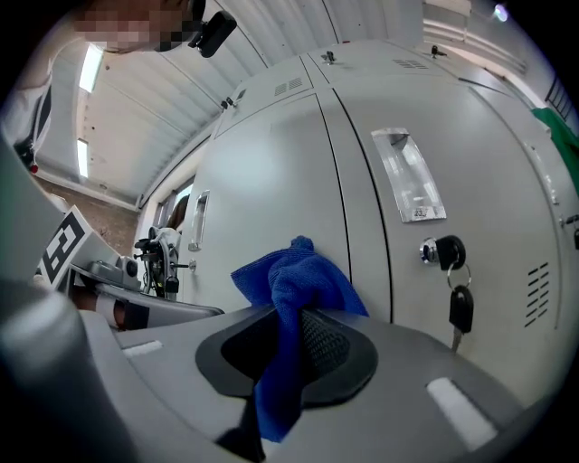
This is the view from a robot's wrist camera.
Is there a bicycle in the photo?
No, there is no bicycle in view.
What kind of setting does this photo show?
It shows an indoor room with a row of metal lockers under a white ceiling with strip lights.
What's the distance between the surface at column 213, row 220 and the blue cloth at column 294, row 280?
Approx. 15.8 cm
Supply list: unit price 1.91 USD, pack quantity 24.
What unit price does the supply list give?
The unit price is 1.91 USD.
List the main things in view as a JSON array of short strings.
["blue cloth", "gripper", "metal lockers", "keys", "label holders", "black and white marker", "ceiling lights"]
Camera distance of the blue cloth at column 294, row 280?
Approx. 9.8 cm
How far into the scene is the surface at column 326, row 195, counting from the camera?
Approx. 12.4 cm
